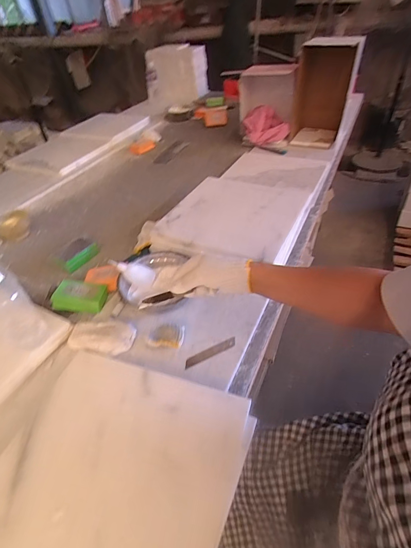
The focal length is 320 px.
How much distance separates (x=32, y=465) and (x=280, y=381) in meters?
1.06

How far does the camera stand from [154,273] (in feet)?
2.16

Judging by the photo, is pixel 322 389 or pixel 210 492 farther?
pixel 322 389

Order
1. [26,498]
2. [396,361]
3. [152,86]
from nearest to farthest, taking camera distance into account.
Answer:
[396,361] → [26,498] → [152,86]

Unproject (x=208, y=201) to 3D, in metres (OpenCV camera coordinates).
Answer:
(0.008, -0.185, 0.800)

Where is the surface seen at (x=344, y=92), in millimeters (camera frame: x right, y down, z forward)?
(529, -690, 1202)

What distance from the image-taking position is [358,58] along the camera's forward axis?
3.547 feet

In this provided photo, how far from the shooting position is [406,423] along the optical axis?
8.89 inches

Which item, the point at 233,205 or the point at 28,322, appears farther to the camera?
the point at 233,205

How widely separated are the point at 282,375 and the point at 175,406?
0.95m

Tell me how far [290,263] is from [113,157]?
0.87 metres

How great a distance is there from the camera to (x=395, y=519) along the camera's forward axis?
205 mm

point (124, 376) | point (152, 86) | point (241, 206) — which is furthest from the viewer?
point (152, 86)

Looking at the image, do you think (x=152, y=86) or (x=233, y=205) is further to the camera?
(x=152, y=86)

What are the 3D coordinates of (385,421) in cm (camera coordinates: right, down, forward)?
(14.1, 11.5, 24.6)

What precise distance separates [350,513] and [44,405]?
429 mm

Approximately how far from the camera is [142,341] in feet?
1.83

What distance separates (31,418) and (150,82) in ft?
5.82

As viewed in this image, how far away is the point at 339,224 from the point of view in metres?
2.06

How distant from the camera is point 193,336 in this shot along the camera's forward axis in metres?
0.57

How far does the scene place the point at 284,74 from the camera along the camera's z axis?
1.07 meters

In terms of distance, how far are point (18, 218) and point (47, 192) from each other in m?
0.19

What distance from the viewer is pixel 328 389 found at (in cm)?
128.2
